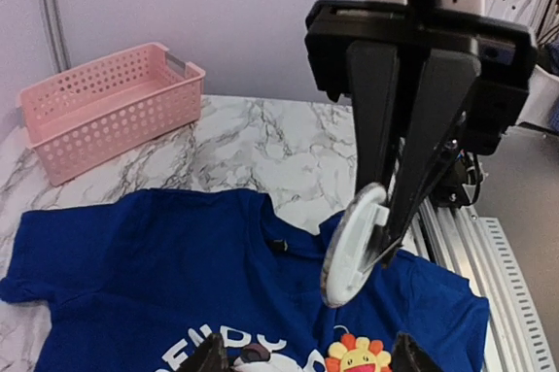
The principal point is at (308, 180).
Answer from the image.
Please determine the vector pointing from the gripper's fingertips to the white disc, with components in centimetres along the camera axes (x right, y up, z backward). (1.2, 2.5, -0.5)
